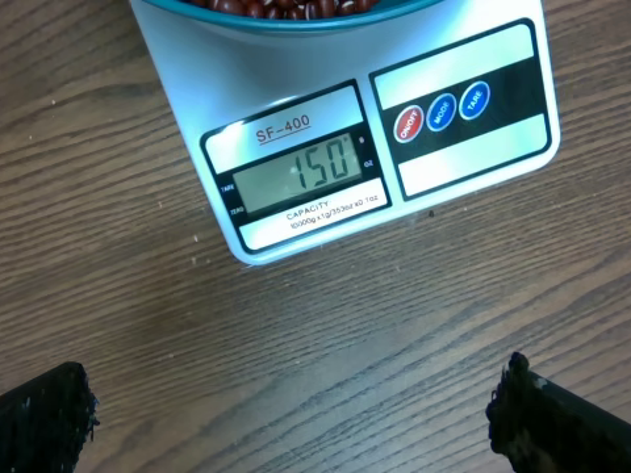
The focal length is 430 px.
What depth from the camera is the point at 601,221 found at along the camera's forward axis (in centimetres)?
21.1

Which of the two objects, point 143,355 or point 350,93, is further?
point 143,355

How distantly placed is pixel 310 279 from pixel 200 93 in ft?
0.32

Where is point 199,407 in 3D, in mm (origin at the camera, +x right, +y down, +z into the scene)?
(-61, 89, 219)

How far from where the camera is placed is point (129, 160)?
19.4 centimetres

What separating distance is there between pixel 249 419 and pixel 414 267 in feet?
0.38

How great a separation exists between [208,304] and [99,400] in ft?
0.26

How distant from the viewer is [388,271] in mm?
210

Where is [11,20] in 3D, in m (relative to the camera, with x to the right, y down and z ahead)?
(-0.133, -0.094, 0.180)

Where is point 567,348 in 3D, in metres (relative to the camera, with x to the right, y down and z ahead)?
(0.130, 0.058, 0.223)

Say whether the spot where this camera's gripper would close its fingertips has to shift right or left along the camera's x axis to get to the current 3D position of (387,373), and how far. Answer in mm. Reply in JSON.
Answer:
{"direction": "right", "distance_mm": 41}

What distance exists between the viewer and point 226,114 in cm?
17.2

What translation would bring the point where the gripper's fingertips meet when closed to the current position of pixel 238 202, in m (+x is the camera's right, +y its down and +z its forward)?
(-0.029, -0.048, 0.088)

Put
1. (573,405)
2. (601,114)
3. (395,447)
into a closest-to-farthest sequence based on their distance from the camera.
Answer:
(573,405), (601,114), (395,447)

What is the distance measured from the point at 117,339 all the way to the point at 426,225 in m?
0.16

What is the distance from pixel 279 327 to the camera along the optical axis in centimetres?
21.3

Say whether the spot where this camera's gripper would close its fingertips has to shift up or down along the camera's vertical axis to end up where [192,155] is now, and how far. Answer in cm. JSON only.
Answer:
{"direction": "up", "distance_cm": 6.7}

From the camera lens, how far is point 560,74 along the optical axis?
0.20 meters

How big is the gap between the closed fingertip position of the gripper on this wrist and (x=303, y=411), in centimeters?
13.9

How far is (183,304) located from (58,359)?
0.07 metres

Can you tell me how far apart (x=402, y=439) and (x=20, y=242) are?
0.713ft

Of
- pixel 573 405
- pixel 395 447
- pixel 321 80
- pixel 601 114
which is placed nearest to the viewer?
pixel 573 405

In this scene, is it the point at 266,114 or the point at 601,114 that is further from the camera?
the point at 601,114

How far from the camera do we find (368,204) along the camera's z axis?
0.617 ft

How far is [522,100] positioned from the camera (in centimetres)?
18.0

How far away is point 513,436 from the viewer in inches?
3.71

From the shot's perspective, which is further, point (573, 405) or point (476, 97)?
point (476, 97)
